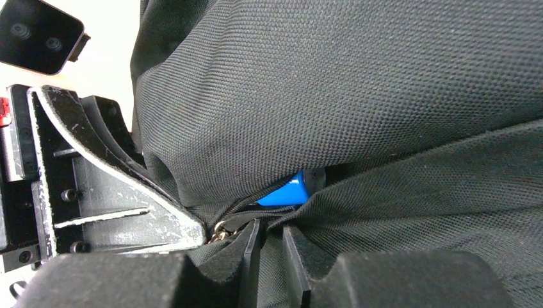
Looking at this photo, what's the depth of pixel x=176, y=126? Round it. Approximately 5 inches
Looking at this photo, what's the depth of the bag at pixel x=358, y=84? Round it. Approximately 3 inches
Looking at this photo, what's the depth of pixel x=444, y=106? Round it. Approximately 3 inches
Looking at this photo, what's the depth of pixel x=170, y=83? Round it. Approximately 5 inches
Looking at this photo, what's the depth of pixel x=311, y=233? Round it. Approximately 5 inches
